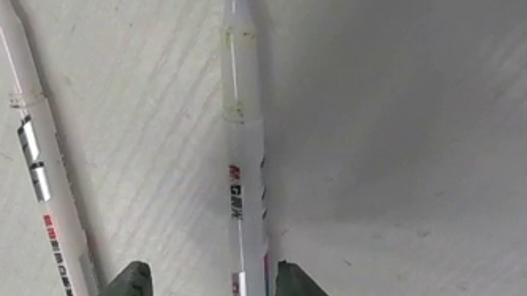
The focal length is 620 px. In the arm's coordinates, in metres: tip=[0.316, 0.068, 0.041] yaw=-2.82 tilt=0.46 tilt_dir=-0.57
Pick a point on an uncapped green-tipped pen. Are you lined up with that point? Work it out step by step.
Uncapped green-tipped pen: at (249, 200)
Going straight down, the gripper lands at: (234, 237)
Offset right in the image ≈ 0.003 m
Offset up in the image ≈ 0.012 m
Image right, in the arm's axes = (cos(yaw), sin(yaw)) = (cos(-2.82), sin(-2.82)) = (-0.949, -0.316)
Image up, in the arm's axes = (-sin(yaw), cos(yaw)) = (0.316, -0.949)
Move = offset right · image right + offset up · image up = 0.003 · (-0.949, -0.316) + 0.012 · (0.316, -0.949) = (0.001, -0.012) m
New position = tip + move = (0.316, 0.068) + (0.001, -0.012) = (0.317, 0.056) m
Distance to move = √(0.001² + (-0.012)²) = 0.012 m
Lined up (within 0.02 m)? 0.012 < 0.02, so yes
